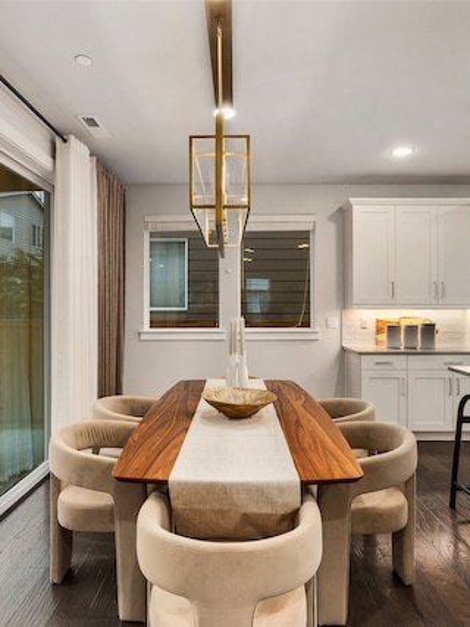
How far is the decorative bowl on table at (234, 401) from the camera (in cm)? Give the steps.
Opposite edges: (202, 396), (275, 400)
Real span ≈ 36.3 cm
Span in pixels = √((275 - 202)² + (400 - 396)²) = 73 px
Focal length ≈ 460 px
Distance = focal length × real span / span in pixels = 460 × 36.3 / 73 = 228.7 cm
